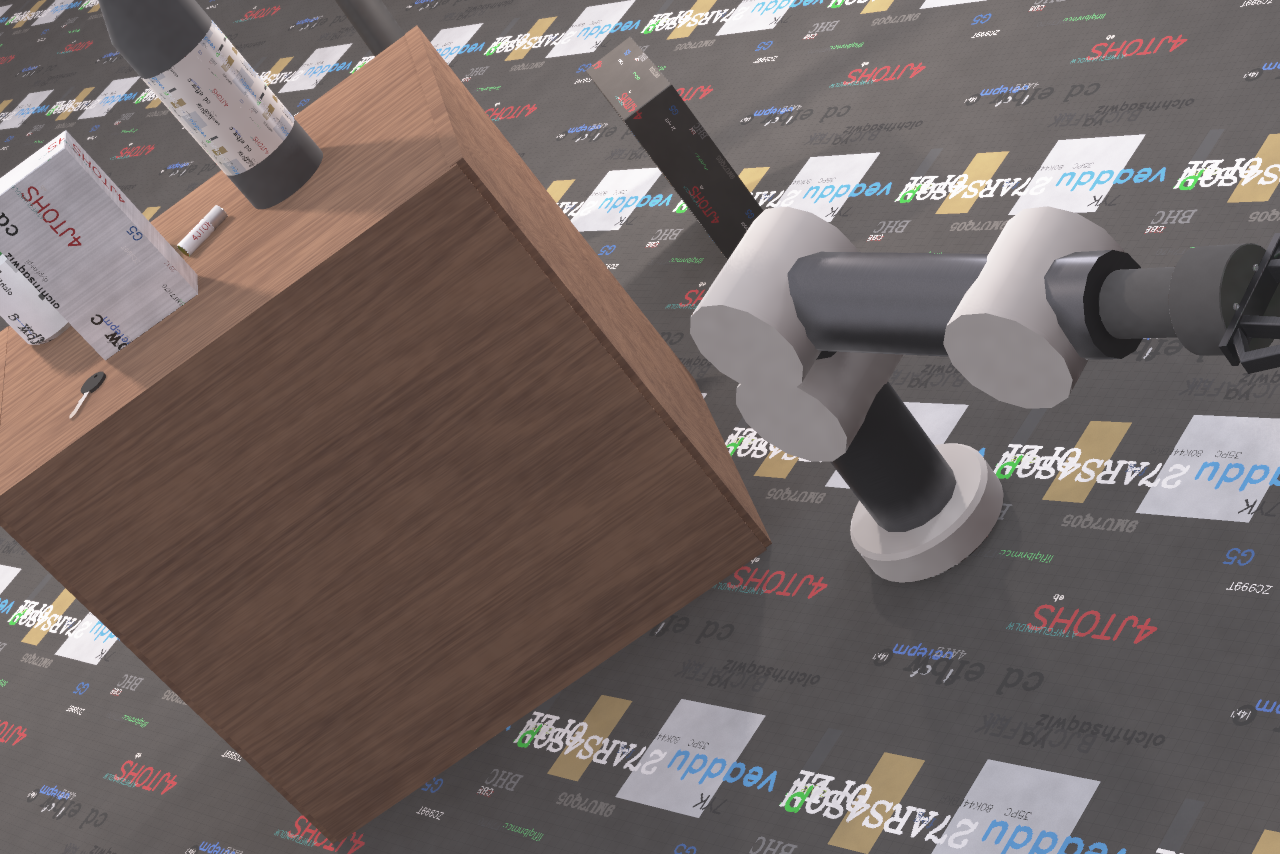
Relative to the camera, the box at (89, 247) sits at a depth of 6.3 feet.
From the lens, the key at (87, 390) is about 6.4 feet away.
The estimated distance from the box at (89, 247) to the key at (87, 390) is 0.4 feet.
